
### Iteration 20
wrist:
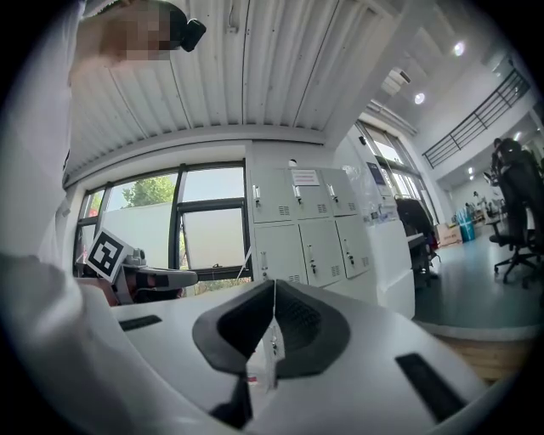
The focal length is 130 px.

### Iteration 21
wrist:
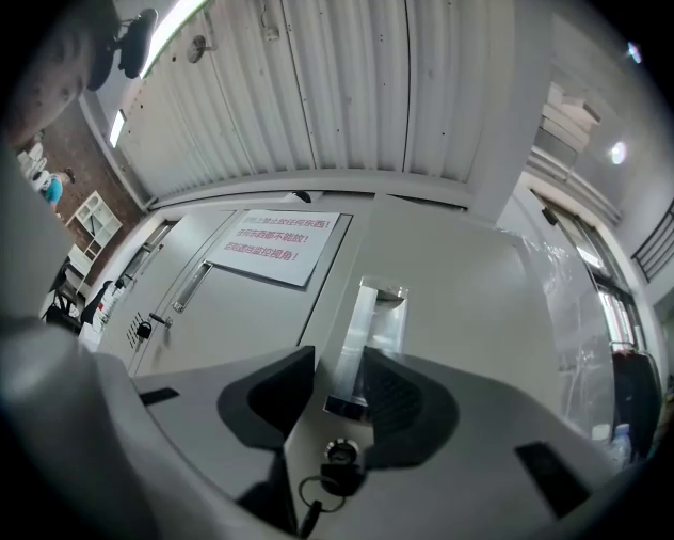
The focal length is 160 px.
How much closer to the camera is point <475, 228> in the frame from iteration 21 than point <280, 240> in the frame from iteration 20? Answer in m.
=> 0.567
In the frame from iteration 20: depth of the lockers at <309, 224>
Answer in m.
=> 0.859
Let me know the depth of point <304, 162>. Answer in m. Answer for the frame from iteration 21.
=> 1.273
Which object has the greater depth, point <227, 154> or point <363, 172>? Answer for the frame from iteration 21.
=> point <227, 154>
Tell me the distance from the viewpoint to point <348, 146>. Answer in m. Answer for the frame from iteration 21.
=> 1.070
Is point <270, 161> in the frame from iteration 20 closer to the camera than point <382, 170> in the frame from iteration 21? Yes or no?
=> No
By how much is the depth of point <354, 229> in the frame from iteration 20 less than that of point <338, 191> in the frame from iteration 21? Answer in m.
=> 0.329
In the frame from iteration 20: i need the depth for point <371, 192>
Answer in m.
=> 1.189
